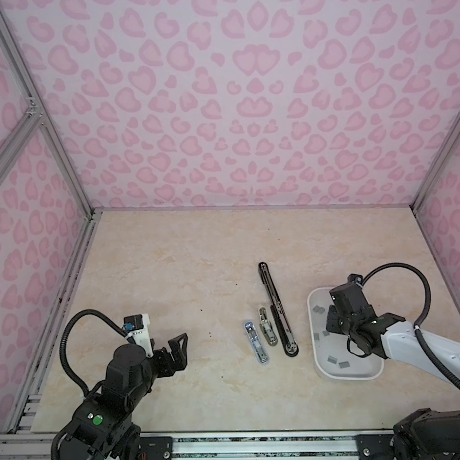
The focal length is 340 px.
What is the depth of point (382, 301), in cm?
99.4
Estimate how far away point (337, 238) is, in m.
1.15
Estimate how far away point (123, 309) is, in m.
0.99
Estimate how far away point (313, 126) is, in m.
1.03
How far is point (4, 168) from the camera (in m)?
0.79
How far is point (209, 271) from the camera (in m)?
1.06
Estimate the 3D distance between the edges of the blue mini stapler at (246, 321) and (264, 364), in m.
0.12
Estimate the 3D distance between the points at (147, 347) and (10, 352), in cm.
41.8
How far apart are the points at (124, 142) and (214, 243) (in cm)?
42.3
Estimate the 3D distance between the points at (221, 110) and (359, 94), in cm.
39.1
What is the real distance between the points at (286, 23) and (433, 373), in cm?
80.8
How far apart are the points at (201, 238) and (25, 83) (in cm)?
64.0
